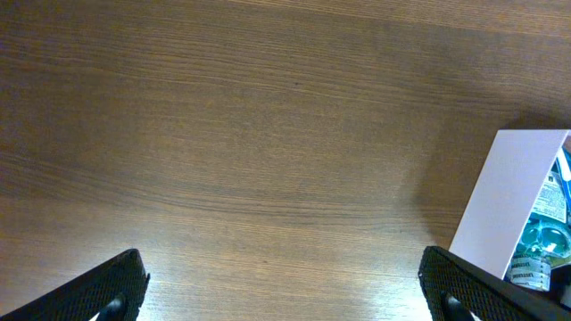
Give me the depth of the surface at (534, 251).
[A] 0.313 m
[B] 0.665 m
A

Give me the depth of the surface at (534, 252).
[A] 0.504 m
[B] 0.314 m
[C] 0.195 m
B

Give me the depth of the surface at (165, 56).
[A] 0.521 m
[B] 0.369 m
B

Give me the depth of the surface at (430, 242).
[A] 0.391 m
[B] 0.752 m
A

Give me the depth of the surface at (176, 170).
[A] 0.383 m
[B] 0.677 m
A

Give me the depth of the surface at (501, 219).
[A] 0.322 m
[B] 0.161 m
A

What's the distance between the surface at (176, 170) and the surface at (534, 251)?
[A] 0.432 m
[B] 0.666 m
[C] 0.280 m
[D] 0.182 m
A

What distance separates the surface at (350, 168) from the camera?
[A] 0.382 m
[B] 0.602 m
[C] 0.949 m
[D] 1.497 m
A

